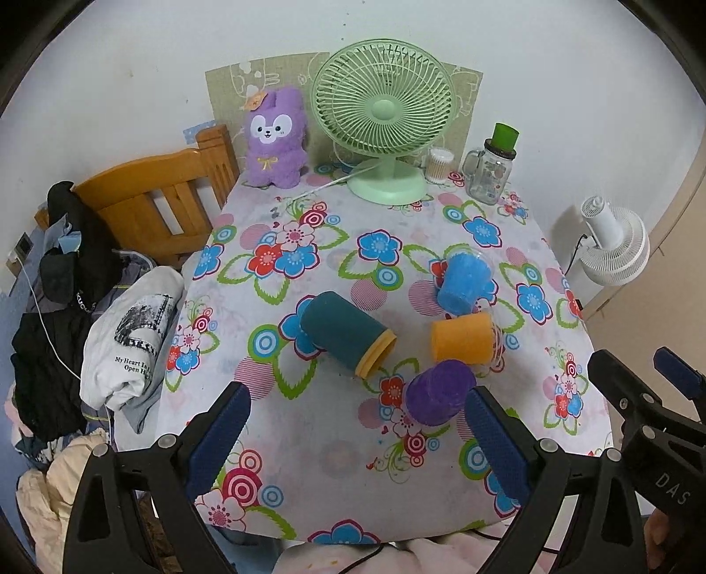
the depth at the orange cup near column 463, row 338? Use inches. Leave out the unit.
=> 12
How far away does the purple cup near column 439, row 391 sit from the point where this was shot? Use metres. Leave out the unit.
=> 0.25
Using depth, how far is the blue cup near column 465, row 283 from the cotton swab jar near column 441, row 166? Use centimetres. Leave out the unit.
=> 34
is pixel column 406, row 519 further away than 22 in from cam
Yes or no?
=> No.
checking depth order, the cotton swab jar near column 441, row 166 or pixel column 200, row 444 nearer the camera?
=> pixel column 200, row 444
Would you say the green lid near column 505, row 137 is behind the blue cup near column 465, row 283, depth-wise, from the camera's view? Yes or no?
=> Yes.
